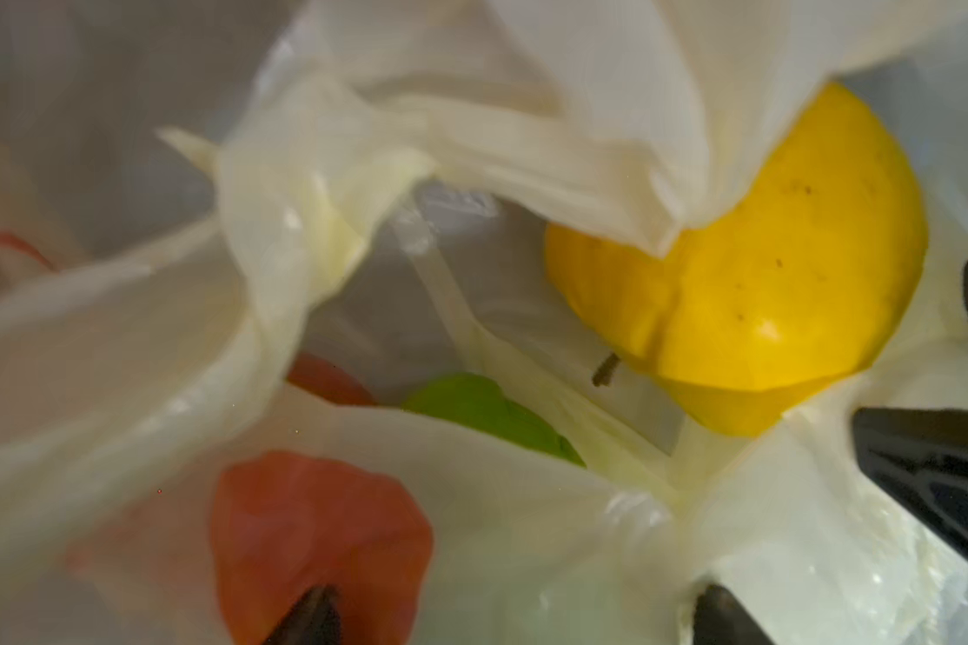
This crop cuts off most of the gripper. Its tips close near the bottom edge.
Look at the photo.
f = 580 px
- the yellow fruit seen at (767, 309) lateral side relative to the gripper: right
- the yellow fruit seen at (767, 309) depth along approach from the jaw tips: 38 millimeters
